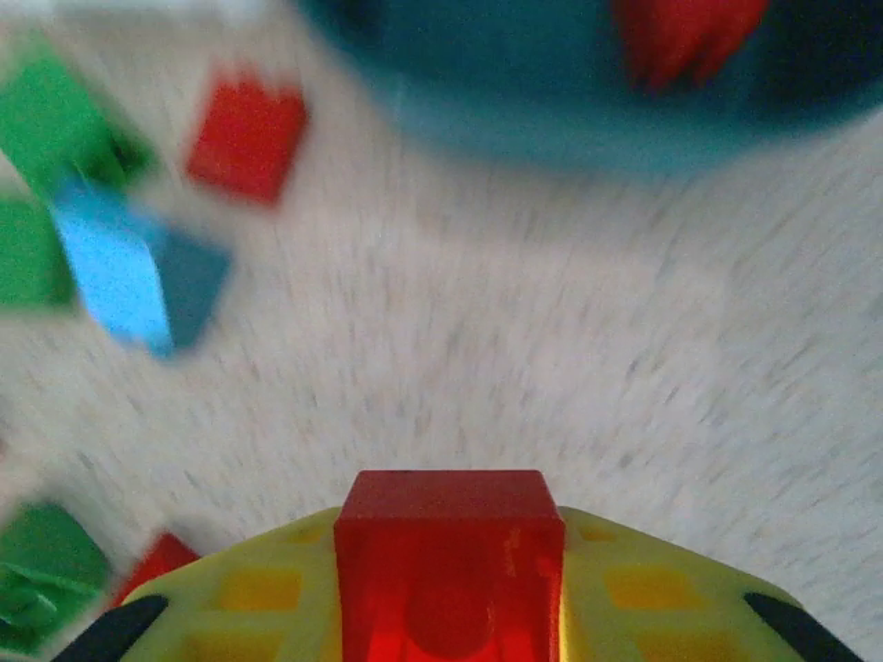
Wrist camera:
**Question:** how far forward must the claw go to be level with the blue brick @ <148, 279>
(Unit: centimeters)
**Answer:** About 7.5 cm

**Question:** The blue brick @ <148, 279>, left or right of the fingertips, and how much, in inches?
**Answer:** Left: 3.4 in

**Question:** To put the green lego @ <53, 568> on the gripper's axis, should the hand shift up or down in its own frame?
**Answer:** Down

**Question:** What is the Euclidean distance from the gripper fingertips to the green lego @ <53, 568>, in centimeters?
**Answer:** About 15.1 cm

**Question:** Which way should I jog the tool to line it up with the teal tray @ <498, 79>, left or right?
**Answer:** Right

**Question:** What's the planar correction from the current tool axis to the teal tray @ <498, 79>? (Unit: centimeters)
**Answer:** Right: 1.7 cm / up: 7.0 cm

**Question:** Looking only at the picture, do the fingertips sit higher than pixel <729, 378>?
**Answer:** No

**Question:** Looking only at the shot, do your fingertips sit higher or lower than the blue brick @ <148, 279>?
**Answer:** Lower

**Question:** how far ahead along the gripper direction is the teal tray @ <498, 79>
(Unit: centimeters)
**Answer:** About 14.2 cm

